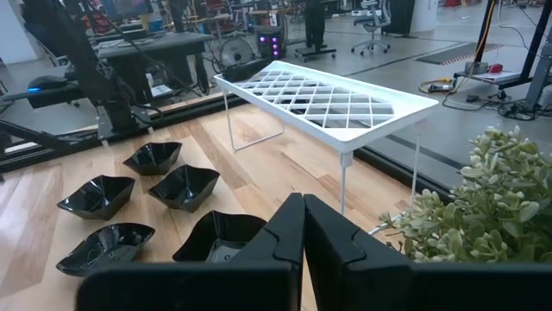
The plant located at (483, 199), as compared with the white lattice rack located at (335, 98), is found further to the right in the image.
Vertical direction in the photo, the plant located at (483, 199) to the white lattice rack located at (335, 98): up.
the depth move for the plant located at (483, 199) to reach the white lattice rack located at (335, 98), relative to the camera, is farther
